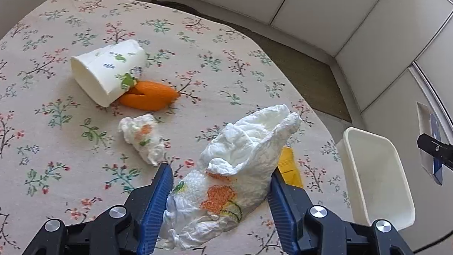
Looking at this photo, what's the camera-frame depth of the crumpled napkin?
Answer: 3.7 inches
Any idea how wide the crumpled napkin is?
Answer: 1.4 inches
